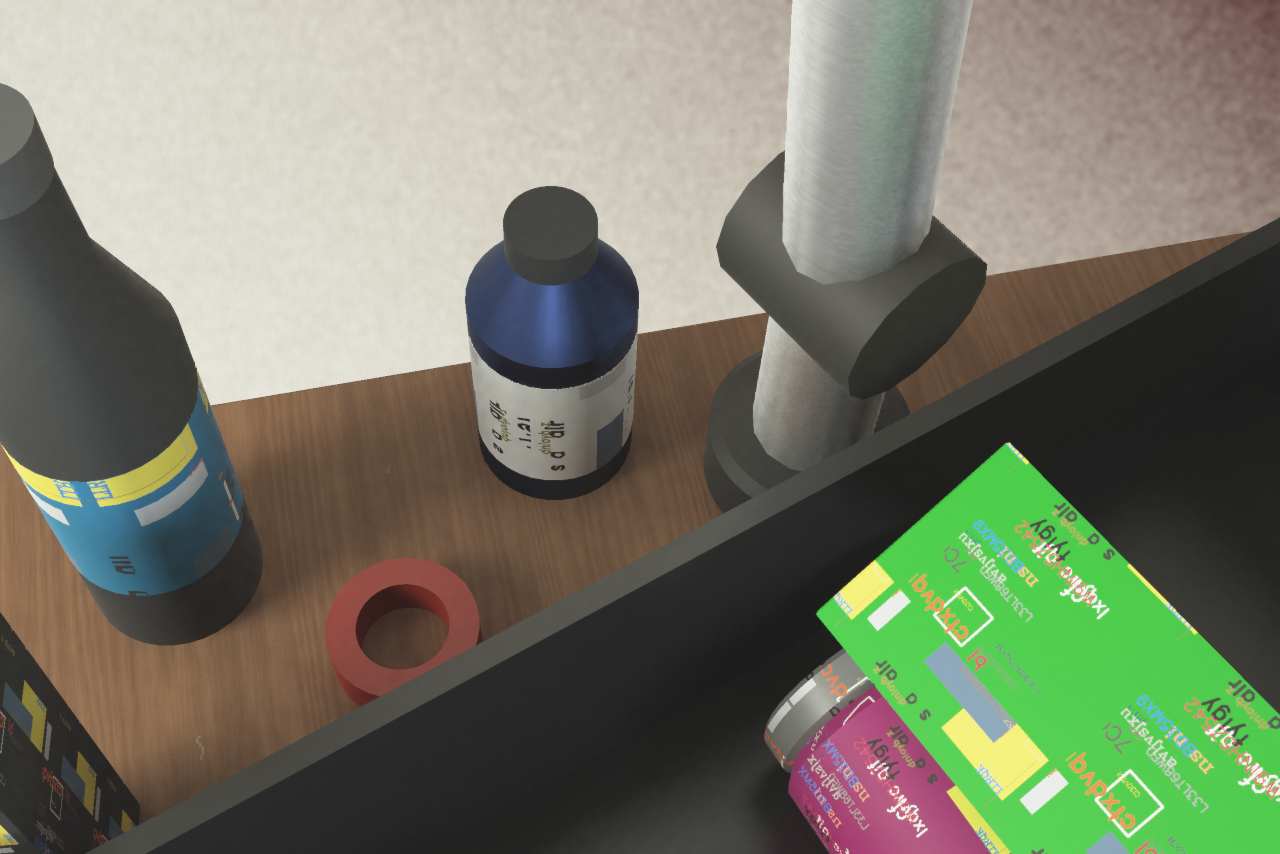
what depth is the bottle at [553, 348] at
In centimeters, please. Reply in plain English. The depth at the bottle at [553, 348] is 51.1 cm.
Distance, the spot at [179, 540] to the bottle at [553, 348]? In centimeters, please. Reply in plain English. The distance of the spot at [179, 540] from the bottle at [553, 348] is about 13.3 cm.
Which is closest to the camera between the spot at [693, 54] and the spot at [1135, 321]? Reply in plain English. Between the spot at [693, 54] and the spot at [1135, 321], the lens is nearest to the spot at [1135, 321].
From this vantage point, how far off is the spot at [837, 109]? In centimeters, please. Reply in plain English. The spot at [837, 109] is at a depth of 39.6 cm.
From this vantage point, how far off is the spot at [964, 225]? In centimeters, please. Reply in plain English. The camera sees the spot at [964, 225] at a depth of 163.8 cm.
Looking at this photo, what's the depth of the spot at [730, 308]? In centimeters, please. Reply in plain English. Judging by eye, the spot at [730, 308] is 157.2 cm from the camera.
